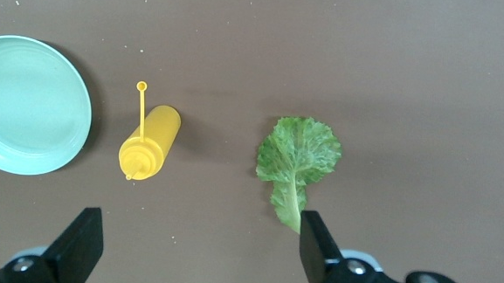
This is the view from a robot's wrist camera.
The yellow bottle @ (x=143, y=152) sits 19.4 cm from the gripper's fingertips.
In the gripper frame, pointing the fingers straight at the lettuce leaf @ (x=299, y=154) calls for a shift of 11.7 cm right and 6.1 cm down.
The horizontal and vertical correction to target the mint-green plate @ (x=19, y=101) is 28.5 cm left and 1.3 cm up.
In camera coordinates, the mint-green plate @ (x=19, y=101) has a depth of 48.3 cm.
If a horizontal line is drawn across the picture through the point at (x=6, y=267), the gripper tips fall above it.
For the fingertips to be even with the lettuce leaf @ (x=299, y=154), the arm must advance 31.1 cm.
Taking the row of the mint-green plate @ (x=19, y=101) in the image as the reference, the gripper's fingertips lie below it.
